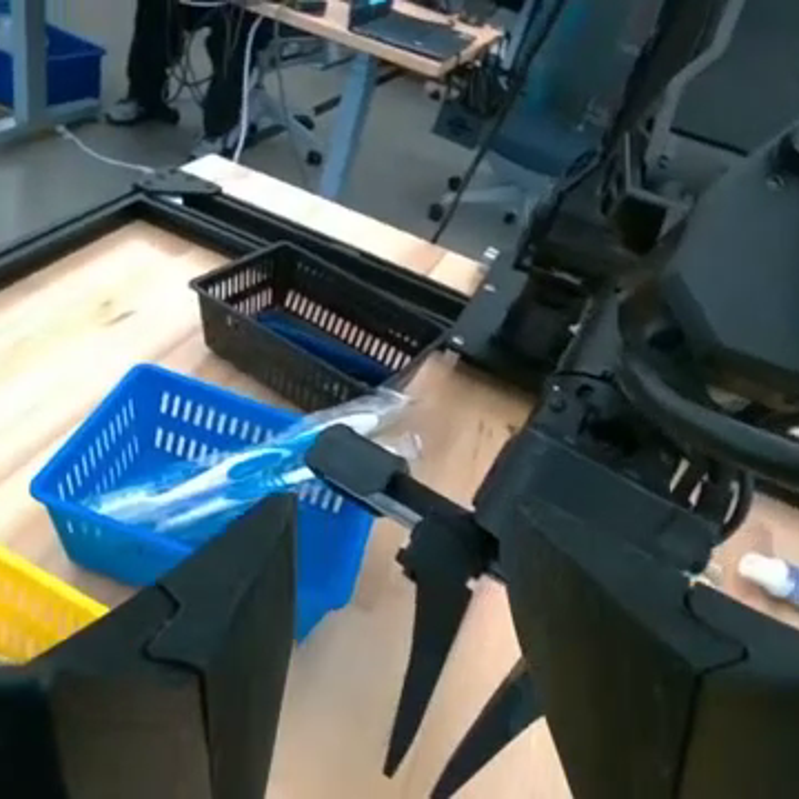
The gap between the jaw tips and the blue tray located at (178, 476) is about 0.273 metres.
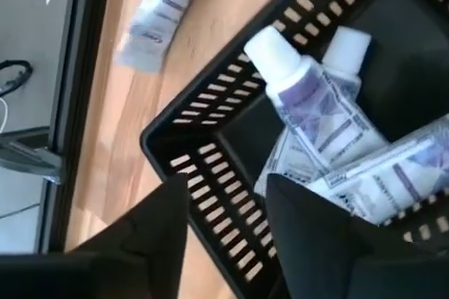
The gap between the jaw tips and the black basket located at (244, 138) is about 0.097 metres.
